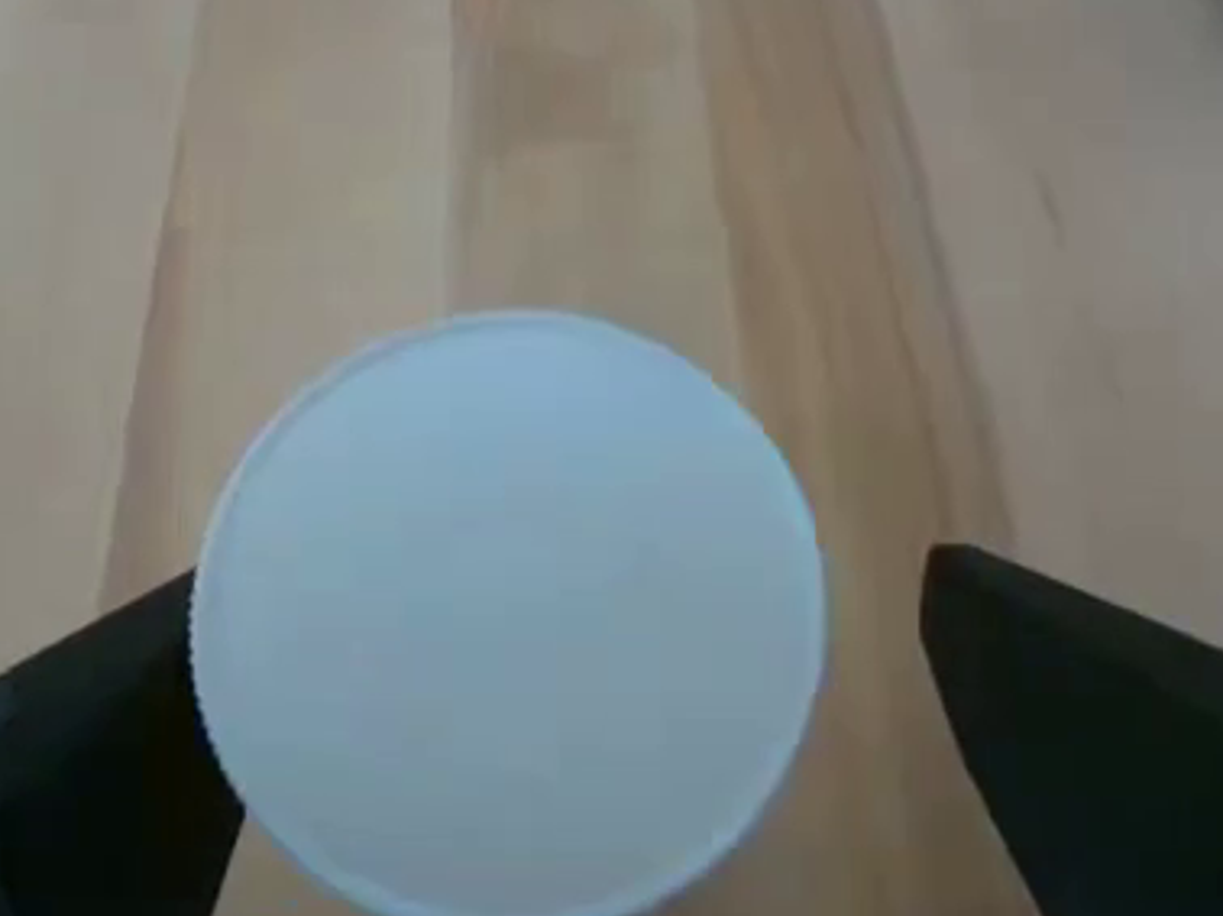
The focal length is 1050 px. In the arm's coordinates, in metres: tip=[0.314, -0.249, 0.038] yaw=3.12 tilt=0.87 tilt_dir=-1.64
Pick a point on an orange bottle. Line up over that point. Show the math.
Orange bottle: at (506, 606)
Spot straight below the gripper: (611, 584)
Error right in the picture ~ -0.013 m
Error up in the picture ~ -0.014 m
Picture right, in the arm's axes = (cos(yaw), sin(yaw)) = (cos(3.12), sin(3.12)) = (-1.000, 0.022)
Picture up, in the arm's axes = (-sin(yaw), cos(yaw)) = (-0.022, -1.000)
Move = error right * picture right + error up * picture up = -0.013 * (-1.000, 0.022) + (-0.014) * (-0.022, -1.000) = (0.013, 0.014) m
New position = tip + move = (0.314, -0.249) + (0.013, 0.014) = (0.327, -0.235) m
Distance to move = sqrt(0.013**2 + 0.014**2) = 0.019 m
Lined up before moving (within 0.02 m)? 0.019 < 0.02, so yes
